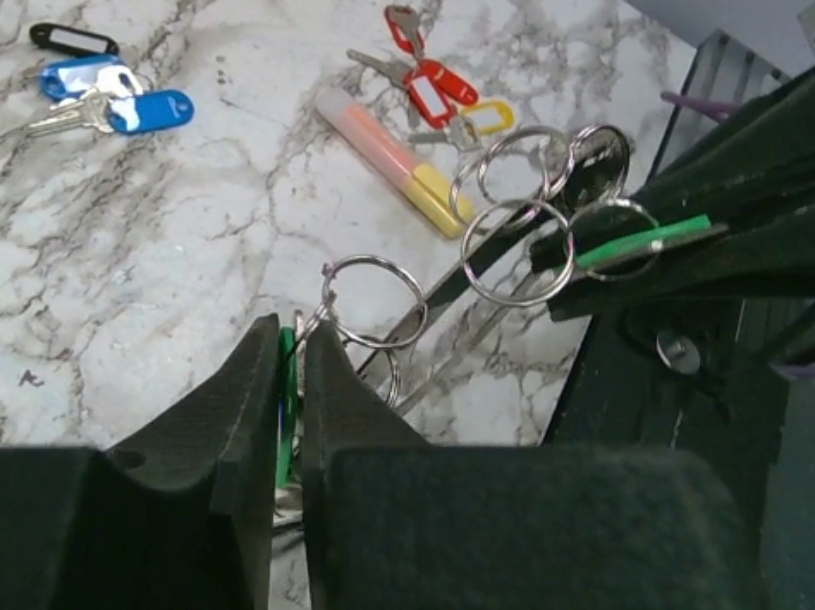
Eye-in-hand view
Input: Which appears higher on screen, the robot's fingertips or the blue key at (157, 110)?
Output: the blue key at (157, 110)
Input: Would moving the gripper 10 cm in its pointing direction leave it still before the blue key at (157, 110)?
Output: yep
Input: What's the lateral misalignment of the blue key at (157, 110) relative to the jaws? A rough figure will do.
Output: left 9 cm
